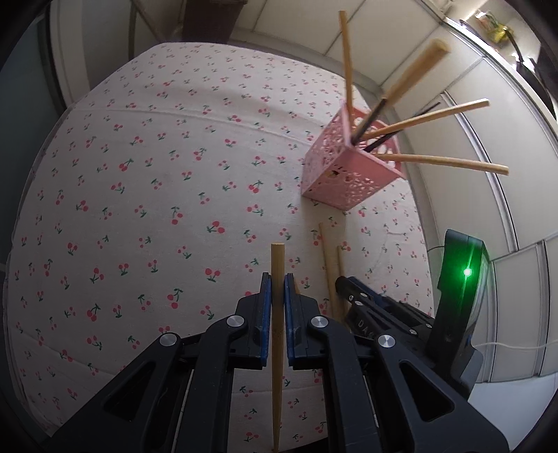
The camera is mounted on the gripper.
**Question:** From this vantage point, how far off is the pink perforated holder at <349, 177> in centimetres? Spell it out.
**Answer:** twenty centimetres

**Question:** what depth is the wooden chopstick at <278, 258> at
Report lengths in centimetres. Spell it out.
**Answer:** thirteen centimetres

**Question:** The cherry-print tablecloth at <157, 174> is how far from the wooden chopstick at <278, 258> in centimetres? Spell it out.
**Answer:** sixteen centimetres

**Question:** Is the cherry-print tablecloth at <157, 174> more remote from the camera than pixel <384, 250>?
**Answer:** nope

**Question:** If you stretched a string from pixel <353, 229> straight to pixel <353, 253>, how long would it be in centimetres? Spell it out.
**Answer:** three centimetres

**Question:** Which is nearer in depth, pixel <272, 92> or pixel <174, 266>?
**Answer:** pixel <174, 266>

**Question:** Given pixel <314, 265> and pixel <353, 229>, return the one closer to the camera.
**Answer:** pixel <314, 265>

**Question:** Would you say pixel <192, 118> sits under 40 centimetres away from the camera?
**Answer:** yep

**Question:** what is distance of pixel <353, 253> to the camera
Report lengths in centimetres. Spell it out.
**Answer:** twenty-five centimetres

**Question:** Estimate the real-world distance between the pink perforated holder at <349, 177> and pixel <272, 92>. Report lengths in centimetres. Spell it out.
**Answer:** twenty centimetres

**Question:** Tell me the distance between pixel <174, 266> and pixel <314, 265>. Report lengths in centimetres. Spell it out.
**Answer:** fourteen centimetres

